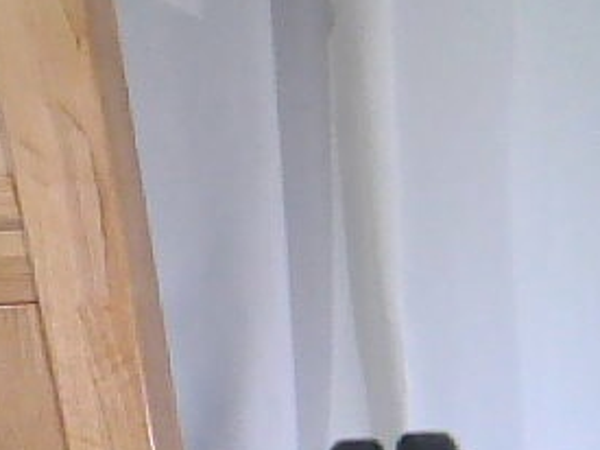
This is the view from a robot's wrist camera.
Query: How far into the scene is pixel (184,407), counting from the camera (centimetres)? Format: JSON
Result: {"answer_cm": 83.2}
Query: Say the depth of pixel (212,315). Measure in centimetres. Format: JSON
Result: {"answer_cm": 82.8}
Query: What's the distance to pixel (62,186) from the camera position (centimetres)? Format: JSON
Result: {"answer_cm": 66.9}
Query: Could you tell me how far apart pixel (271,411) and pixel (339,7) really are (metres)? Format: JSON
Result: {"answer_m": 0.314}
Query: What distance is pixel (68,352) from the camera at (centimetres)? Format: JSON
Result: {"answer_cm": 70.8}
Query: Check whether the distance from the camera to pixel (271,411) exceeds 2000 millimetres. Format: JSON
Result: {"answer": false}
